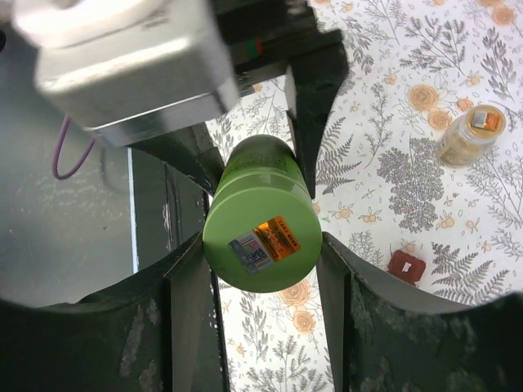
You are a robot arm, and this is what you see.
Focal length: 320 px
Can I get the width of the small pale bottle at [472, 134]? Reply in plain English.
The estimated width of the small pale bottle at [472, 134] is 4.9cm.
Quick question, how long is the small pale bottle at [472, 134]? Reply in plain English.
A ruler laid along the small pale bottle at [472, 134] would read about 9.0cm.
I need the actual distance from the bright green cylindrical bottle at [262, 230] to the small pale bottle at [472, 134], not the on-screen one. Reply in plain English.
The bright green cylindrical bottle at [262, 230] and the small pale bottle at [472, 134] are 31.5cm apart.
